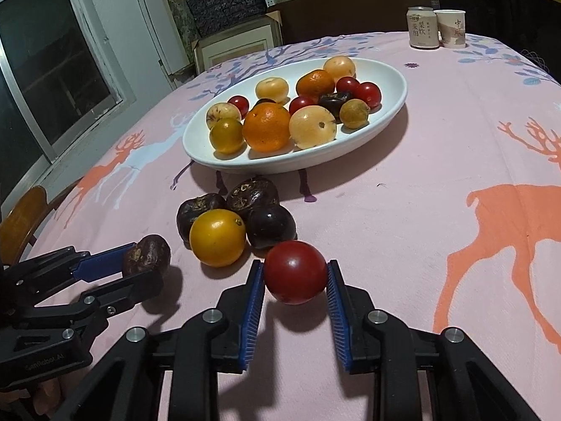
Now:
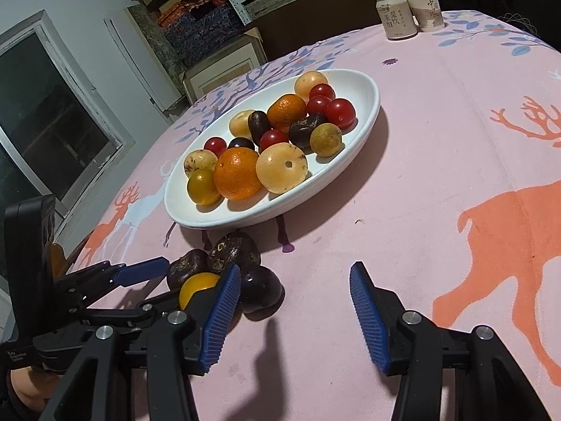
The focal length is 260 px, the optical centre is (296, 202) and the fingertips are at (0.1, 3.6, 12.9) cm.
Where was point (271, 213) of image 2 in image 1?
[295, 164]
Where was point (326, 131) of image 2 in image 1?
[357, 105]
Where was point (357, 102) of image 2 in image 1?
[384, 90]
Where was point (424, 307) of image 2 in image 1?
[440, 260]
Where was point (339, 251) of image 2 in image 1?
[361, 206]
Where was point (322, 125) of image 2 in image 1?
[354, 100]
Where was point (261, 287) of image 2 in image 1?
[278, 225]
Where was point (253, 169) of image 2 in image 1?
[286, 123]
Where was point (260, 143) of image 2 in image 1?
[290, 106]
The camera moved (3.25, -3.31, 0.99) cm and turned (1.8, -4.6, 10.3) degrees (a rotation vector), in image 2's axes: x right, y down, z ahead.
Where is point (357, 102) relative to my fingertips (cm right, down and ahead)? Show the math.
Match in image 1: (384, 90)
Lens distortion: too large to triangulate
Depth ≈ 25.3 cm
Right of the camera ≈ 6.4 cm
Down from the camera ≈ -10.4 cm
From the fingertips = (right, down, depth) - fingertips = (6.4, -10.4, 25.3) - (0.1, 3.6, 12.9) = (6.3, -14.0, 12.4) cm
Between the fingers? no
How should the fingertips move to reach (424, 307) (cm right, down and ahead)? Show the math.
Match in image 1: (440, 260)
Lens distortion: too large to triangulate
Depth ≈ 11.4 cm
Right of the camera ≈ 6.6 cm
Down from the camera ≈ 5.4 cm
From the fingertips = (right, down, depth) - fingertips = (6.6, 5.4, 11.4) - (0.1, 3.6, 12.9) = (6.5, 1.8, -1.5) cm
Between the fingers? no
